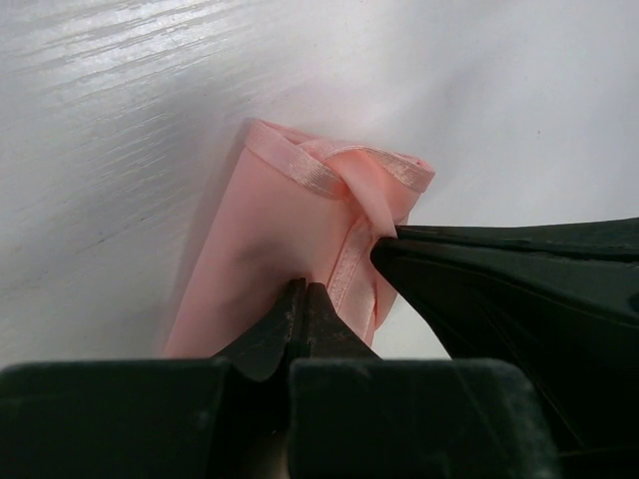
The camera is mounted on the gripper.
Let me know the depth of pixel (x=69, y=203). I'd estimate 3.9 in.
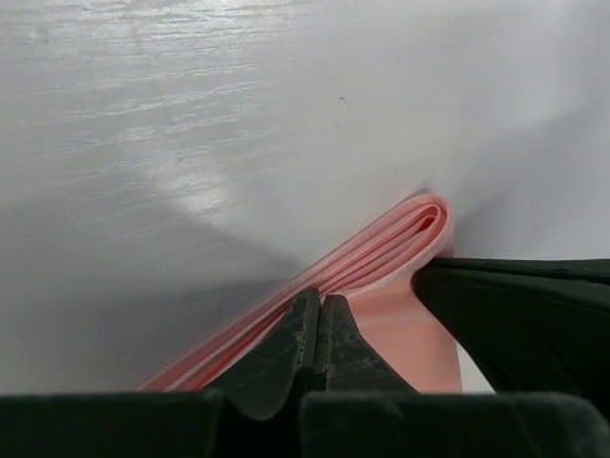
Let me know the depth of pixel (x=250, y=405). I'd estimate 2.7 in.
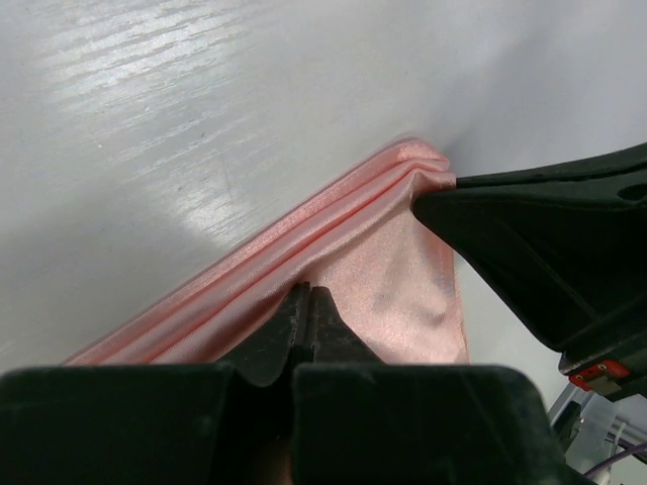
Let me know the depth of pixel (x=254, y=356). I'd estimate 3.2 in.
